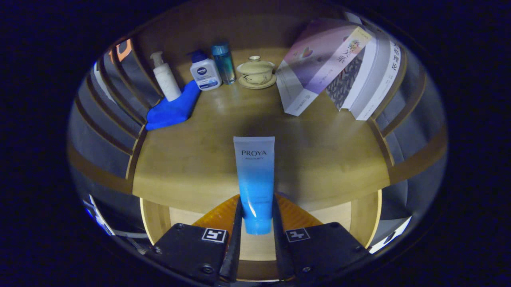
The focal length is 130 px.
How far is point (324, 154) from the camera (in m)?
0.18
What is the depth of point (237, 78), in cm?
29.5
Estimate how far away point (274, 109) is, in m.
0.23
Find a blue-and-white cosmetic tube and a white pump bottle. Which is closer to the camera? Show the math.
Blue-and-white cosmetic tube: pixel (254, 179), depth ≈ 10.7 cm
White pump bottle: pixel (165, 77), depth ≈ 20.5 cm
Comparison: 10.7 < 20.5
Closer to the camera: blue-and-white cosmetic tube
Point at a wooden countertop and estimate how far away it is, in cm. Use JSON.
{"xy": [327, 159], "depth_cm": 17.4}
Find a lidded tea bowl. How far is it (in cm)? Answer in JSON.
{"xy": [256, 71], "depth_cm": 21.0}
